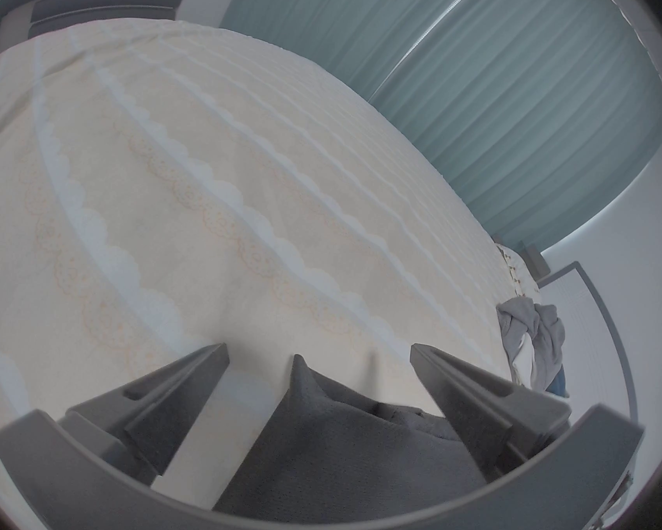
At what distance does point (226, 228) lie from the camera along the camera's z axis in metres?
0.106

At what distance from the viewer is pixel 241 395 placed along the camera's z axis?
7.5 centimetres

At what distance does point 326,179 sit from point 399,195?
6.27 inches

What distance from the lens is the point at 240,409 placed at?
0.072 meters

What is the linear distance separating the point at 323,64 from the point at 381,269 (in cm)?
163.3

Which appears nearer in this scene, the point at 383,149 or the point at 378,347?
the point at 378,347

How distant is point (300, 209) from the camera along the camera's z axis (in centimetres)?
15.1

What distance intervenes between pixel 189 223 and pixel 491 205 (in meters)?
1.687

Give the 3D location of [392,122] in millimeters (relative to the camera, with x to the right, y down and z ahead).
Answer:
(423, -940, 1141)

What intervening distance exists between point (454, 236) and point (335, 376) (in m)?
0.432

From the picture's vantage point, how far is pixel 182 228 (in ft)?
0.295

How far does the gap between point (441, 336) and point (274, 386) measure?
0.175 meters

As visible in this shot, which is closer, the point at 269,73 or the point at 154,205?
the point at 154,205

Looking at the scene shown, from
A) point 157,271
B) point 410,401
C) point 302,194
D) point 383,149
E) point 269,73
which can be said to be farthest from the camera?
point 383,149

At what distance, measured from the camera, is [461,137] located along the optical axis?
3.370 feet

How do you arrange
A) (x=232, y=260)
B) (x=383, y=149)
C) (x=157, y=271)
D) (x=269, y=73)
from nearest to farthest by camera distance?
(x=157, y=271), (x=232, y=260), (x=269, y=73), (x=383, y=149)

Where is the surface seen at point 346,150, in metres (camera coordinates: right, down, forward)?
(0.025, -0.168, 0.272)

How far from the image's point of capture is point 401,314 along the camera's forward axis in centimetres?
16.5

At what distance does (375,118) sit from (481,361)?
80.0 cm

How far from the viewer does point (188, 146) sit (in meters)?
0.112

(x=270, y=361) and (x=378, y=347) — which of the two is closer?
(x=270, y=361)

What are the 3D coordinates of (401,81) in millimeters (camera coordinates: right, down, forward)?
(472, -1141, 952)

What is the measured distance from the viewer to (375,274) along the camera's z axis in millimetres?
169
